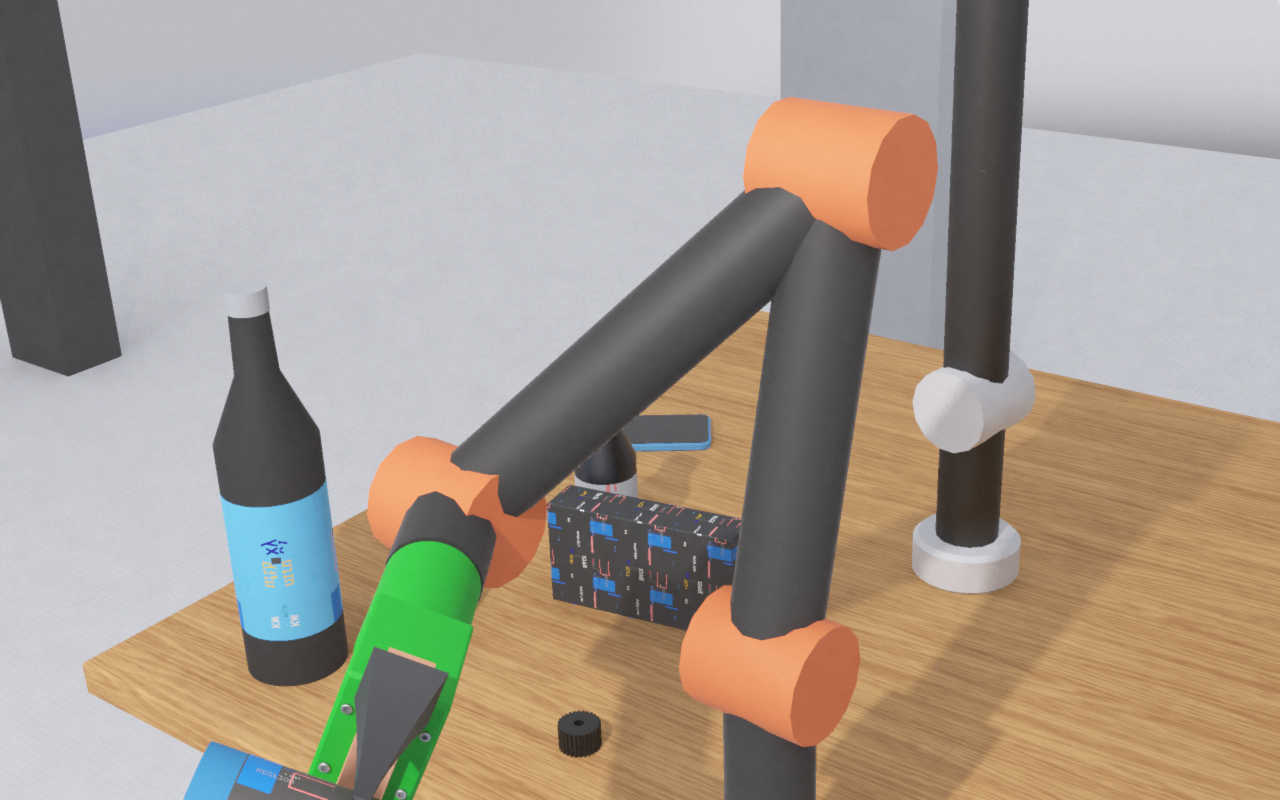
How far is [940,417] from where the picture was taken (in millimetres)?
1201

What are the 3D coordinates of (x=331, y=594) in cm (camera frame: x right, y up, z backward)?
(-22.9, -14.4, -115.3)

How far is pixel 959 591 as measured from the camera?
4.065 feet

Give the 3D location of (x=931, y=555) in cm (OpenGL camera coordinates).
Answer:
(23.3, -12.4, -124.2)

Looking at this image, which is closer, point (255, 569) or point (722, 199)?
point (255, 569)

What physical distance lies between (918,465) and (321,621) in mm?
594

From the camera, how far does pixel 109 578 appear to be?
9.420 ft

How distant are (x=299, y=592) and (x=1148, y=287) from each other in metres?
3.394

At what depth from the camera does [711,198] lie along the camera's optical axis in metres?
4.994

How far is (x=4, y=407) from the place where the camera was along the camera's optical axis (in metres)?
3.626

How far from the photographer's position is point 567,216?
15.969ft

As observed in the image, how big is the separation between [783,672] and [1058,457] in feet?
2.454

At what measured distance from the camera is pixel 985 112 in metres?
1.104

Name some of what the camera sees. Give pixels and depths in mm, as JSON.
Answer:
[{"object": "bottle", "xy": [276, 508], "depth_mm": 1099}, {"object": "box", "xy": [638, 555], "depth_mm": 1201}]

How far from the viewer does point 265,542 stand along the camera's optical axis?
1.108m

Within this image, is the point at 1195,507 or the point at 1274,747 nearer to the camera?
the point at 1274,747

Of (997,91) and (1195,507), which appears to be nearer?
(997,91)

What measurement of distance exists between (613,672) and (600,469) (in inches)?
6.86
